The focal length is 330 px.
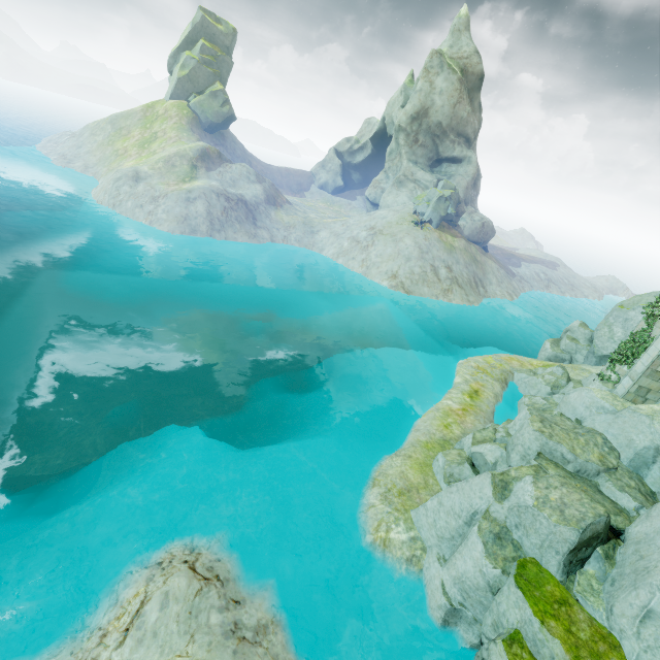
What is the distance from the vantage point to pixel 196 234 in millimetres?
36000

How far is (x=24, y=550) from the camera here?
1009 centimetres

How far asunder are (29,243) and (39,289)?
343 inches

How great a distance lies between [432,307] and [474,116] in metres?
33.4

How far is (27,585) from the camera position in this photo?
8891 mm

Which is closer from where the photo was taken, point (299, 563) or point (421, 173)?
point (299, 563)

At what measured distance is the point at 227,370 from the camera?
92.3ft

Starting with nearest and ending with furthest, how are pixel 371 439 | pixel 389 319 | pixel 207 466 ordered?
pixel 207 466, pixel 371 439, pixel 389 319

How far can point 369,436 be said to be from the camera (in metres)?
17.3

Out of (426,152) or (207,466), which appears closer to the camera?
(207,466)

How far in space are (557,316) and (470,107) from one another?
3350 cm

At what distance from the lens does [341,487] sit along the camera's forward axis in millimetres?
13734

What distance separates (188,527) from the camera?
11.0 m

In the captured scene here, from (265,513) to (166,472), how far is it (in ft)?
13.2

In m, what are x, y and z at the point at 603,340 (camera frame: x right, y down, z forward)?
(21.64, 0.86, 26.08)

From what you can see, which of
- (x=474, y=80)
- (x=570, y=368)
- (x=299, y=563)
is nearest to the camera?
(x=299, y=563)

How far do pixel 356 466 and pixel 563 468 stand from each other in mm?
7805

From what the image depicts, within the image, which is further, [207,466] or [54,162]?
[54,162]

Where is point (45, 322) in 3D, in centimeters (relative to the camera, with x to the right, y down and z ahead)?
(-2399, -65, 2786)

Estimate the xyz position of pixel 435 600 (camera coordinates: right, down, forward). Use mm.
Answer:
(3268, 8370, 10203)

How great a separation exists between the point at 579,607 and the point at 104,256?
39.4 meters

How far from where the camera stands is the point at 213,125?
54.2 meters

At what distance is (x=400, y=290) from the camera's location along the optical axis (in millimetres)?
37125
